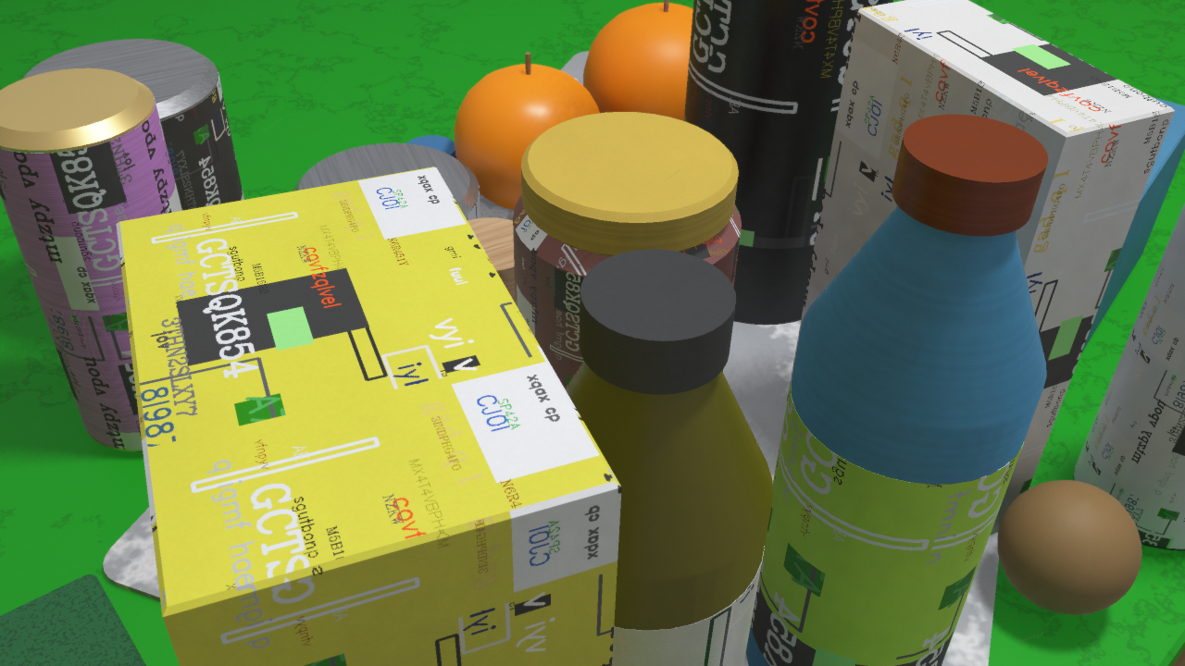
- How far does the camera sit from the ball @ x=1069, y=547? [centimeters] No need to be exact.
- about 33 centimetres
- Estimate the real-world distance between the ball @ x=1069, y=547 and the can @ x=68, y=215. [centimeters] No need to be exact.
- about 33 centimetres
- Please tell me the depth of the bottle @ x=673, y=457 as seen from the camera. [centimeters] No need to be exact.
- about 21 centimetres
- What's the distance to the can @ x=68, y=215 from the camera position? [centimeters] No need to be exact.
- about 34 centimetres
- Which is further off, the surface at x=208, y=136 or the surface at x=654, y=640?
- the surface at x=208, y=136
